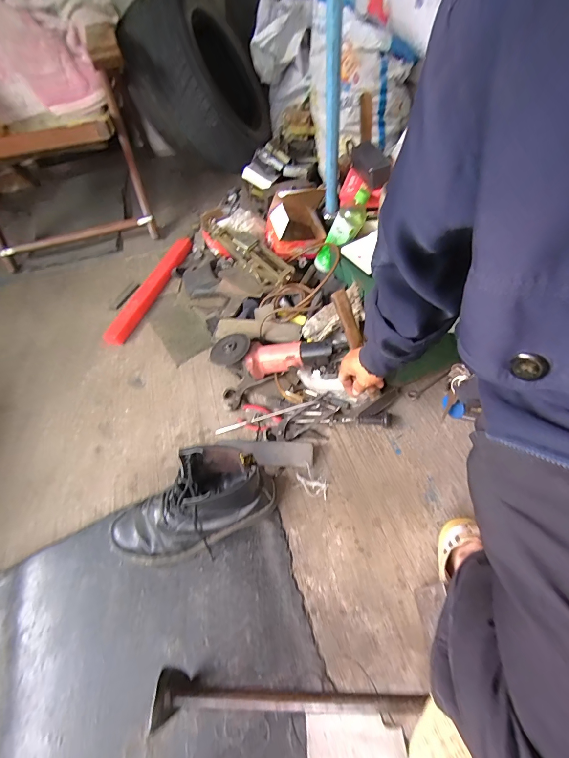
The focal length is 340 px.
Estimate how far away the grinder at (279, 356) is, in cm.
77.3
